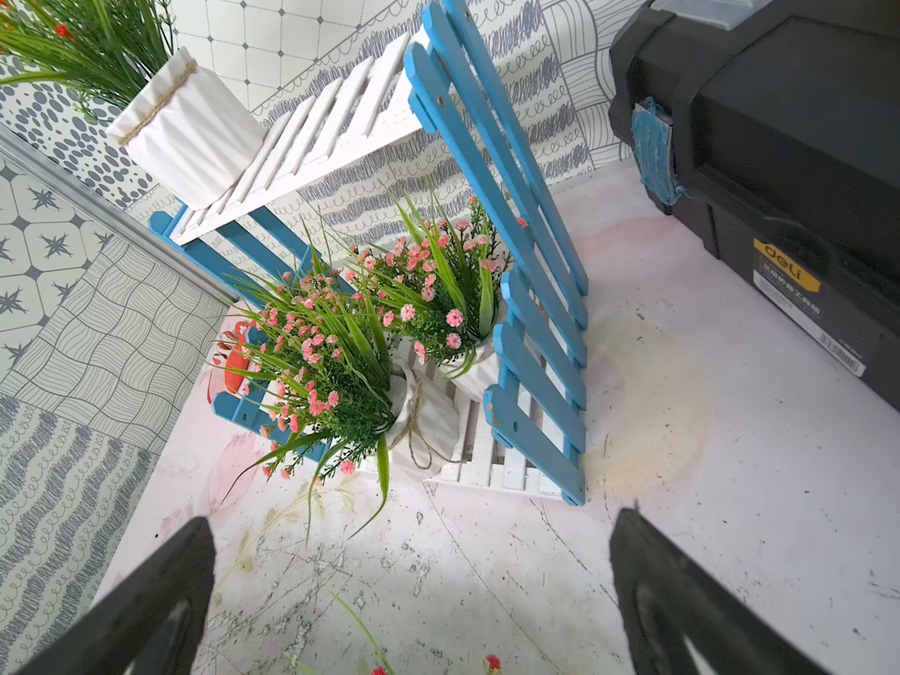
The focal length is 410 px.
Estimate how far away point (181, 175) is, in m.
0.31
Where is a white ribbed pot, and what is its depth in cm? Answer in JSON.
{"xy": [184, 129], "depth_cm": 29.0}
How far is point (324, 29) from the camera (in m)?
0.45
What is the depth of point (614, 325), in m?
0.38
